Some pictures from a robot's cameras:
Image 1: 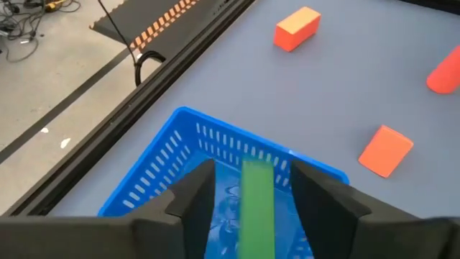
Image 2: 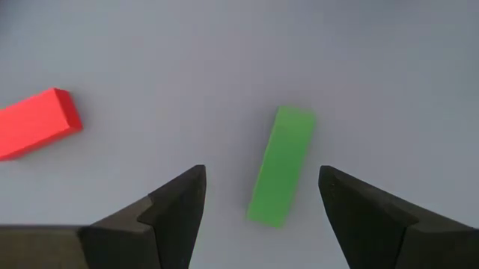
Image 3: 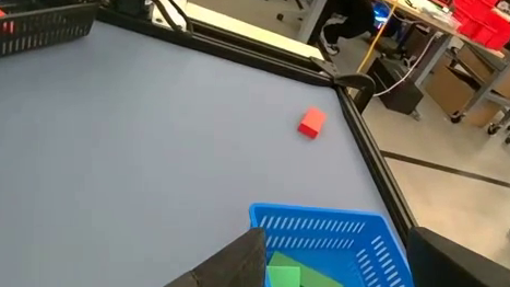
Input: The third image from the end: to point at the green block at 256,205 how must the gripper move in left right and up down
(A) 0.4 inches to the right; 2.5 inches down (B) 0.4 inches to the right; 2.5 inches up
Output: A
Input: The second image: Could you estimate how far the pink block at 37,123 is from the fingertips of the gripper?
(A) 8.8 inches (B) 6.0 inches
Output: B
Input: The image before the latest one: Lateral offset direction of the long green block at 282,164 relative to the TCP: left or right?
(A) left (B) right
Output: B
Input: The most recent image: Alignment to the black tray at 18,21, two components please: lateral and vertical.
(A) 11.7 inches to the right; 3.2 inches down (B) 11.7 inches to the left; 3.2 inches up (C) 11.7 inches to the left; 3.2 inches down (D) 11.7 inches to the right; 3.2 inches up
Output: B
